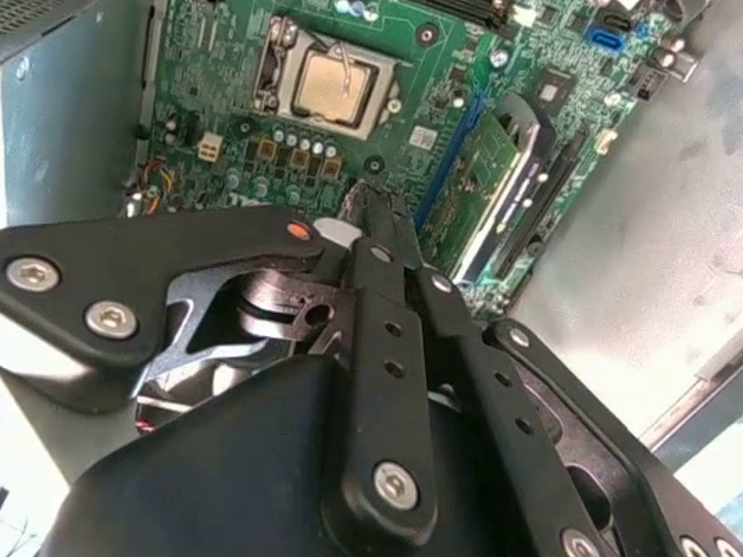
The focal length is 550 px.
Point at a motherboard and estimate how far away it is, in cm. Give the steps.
Position in the image: (458, 68)
Opposite edges: (158, 61), (620, 128)
Span in pixels = √((620 − 158)² + (128 − 61)²) = 467 px
Physical span ≈ 24.8 cm
Depth = focal length × physical span ÷ span in pixels = 550 × 24.8 ÷ 467 = 29.2 cm
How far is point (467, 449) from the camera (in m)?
0.084
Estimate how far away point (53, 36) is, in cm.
16.8
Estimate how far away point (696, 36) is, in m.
0.262
